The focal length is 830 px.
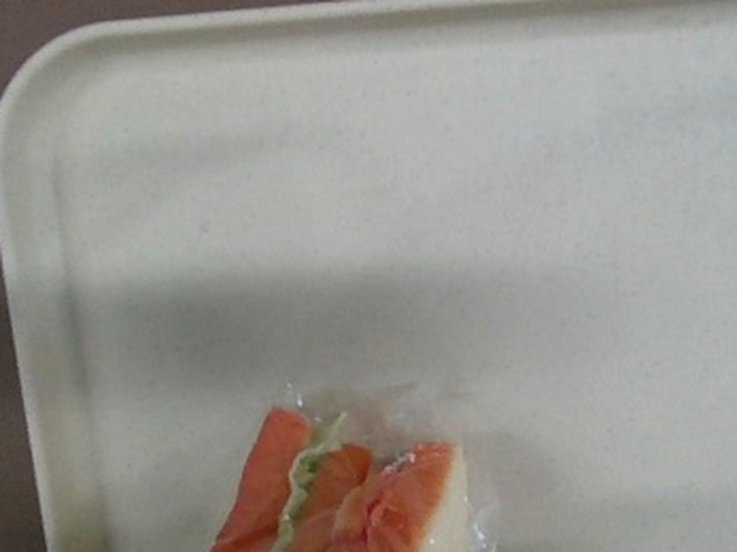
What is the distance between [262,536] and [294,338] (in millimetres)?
55

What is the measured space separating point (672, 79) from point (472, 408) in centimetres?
9.3

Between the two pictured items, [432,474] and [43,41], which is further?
[43,41]

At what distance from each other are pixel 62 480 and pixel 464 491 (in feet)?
0.351

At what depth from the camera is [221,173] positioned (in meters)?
0.210

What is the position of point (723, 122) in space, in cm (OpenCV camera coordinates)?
(8.5, -3.6, 19.6)

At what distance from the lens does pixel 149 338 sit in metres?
0.216

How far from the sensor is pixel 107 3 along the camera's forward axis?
0.212 metres

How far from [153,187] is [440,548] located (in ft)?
0.371

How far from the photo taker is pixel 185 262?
21.3 centimetres

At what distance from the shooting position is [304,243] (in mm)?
209

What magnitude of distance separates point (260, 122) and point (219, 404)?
73 millimetres

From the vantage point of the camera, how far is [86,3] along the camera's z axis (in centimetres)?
21.2

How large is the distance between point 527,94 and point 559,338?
0.197 ft

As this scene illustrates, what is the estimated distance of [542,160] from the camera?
0.202m

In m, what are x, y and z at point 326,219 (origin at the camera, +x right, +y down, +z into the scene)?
(-0.010, -0.014, 0.208)

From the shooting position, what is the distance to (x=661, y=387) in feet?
0.668

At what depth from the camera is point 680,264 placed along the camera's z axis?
7.88 inches

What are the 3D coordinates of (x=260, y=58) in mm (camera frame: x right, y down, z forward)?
(-26, -52, 206)

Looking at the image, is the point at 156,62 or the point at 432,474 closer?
the point at 432,474

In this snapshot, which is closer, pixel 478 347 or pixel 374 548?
pixel 374 548
